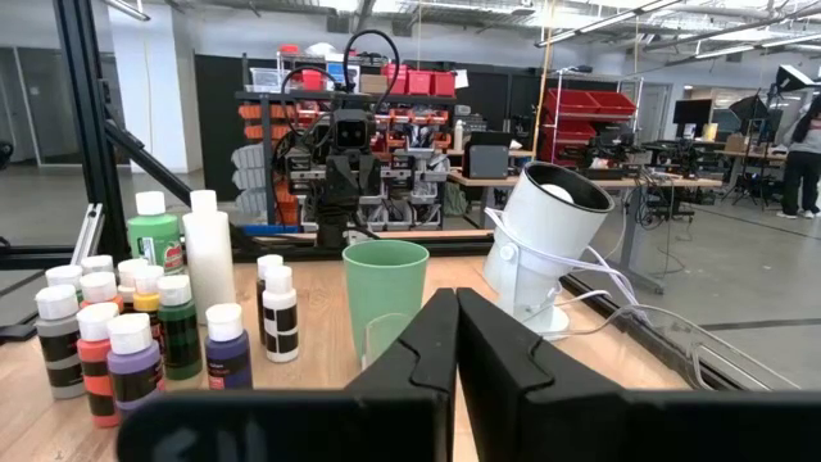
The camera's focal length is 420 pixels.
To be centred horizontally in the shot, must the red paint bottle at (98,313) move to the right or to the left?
right

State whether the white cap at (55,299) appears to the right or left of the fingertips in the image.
left

